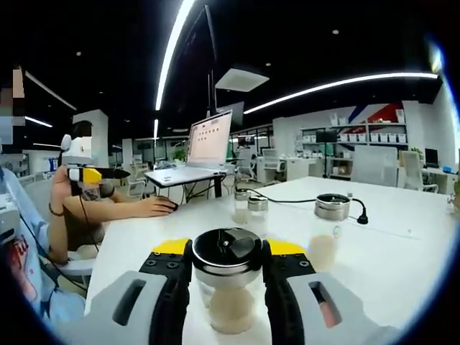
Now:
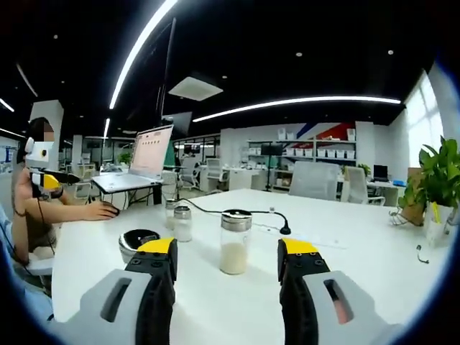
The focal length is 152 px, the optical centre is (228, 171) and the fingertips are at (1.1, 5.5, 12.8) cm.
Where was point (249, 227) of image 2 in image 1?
[346, 214]
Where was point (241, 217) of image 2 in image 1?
[338, 203]
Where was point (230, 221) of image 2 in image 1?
[327, 208]
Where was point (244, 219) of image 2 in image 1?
[343, 205]
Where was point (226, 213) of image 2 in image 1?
[319, 198]
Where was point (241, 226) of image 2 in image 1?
[339, 213]
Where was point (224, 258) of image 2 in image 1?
[312, 252]
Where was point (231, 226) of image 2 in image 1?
[329, 214]
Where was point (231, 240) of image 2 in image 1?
[322, 231]
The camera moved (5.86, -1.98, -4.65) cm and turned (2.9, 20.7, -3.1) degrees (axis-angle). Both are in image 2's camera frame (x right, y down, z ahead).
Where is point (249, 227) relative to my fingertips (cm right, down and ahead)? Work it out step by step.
Same point in image 1: (346, 214)
Lens distortion: too large to triangulate
Depth ≈ 24.7 cm
Right of the camera ≈ 3.5 cm
Down from the camera ≈ 9.5 cm
Offset = (right, down, depth) - fingertips = (3.5, 9.5, 24.7) - (1.1, 5.5, 12.8) = (2.4, 4.0, 11.9) cm
Is that point where the fingertips would close? no
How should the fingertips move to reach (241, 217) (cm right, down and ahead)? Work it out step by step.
Same point in image 1: (338, 203)
Lens distortion: too large to triangulate
Depth ≈ 24.8 cm
Right of the camera ≈ 2.2 cm
Down from the camera ≈ 7.7 cm
Offset = (right, down, depth) - fingertips = (2.2, 7.7, 24.8) - (1.1, 5.5, 12.8) = (1.1, 2.2, 12.0) cm
Is that point where the fingertips would close? no
